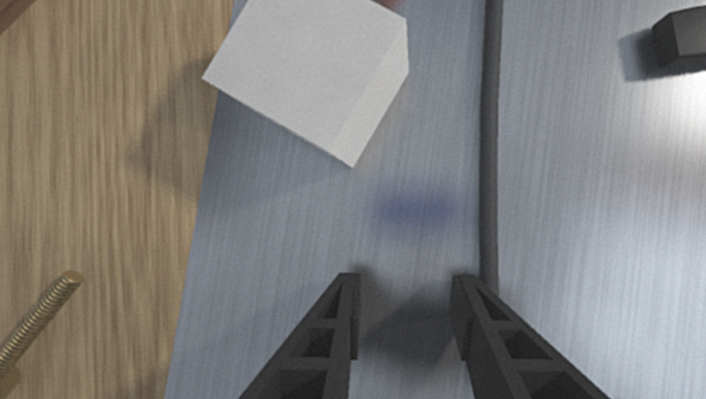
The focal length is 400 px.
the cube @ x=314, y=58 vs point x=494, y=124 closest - the cube @ x=314, y=58
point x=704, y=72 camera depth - 108 millimetres
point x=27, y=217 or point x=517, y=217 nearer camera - point x=517, y=217
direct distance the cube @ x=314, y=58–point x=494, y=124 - 56 millimetres
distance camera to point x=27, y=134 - 143 millimetres
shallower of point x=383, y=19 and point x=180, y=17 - point x=383, y=19
